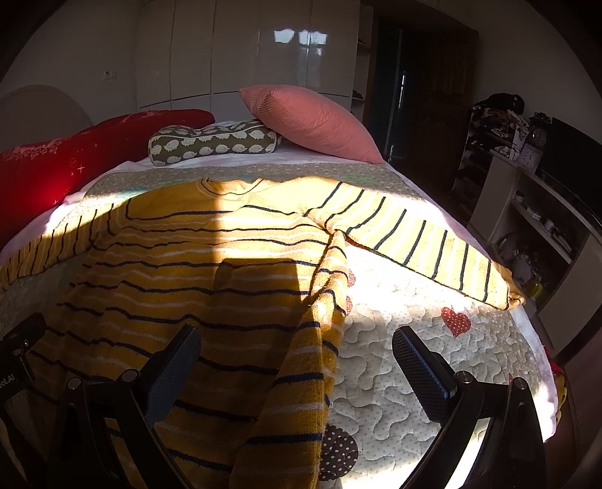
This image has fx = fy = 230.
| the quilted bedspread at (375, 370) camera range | 17.1 cm |
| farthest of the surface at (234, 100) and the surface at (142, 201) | the surface at (234, 100) |
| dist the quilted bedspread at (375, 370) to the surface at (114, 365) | 21.9 cm |
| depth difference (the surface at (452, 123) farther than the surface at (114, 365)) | 151.3 cm |
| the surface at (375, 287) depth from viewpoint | 24.3 cm |
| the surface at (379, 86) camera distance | 217.5 cm |
